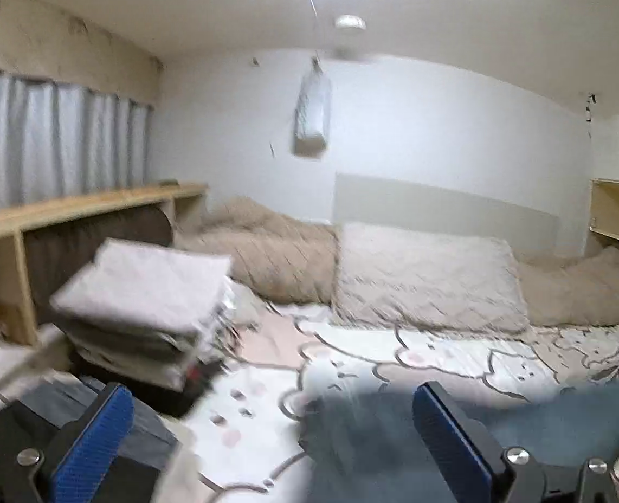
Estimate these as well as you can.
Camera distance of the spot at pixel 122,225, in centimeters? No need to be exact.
I'd say 83 centimeters.
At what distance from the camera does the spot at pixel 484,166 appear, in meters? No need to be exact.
It's roughly 1.31 meters from the lens.
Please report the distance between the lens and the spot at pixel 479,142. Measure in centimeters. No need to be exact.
Approximately 129 centimeters.
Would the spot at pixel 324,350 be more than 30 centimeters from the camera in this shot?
yes
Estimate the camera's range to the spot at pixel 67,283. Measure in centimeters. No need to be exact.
That's 61 centimeters.
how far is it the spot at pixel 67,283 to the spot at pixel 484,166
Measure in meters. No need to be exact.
Approximately 1.58 meters.
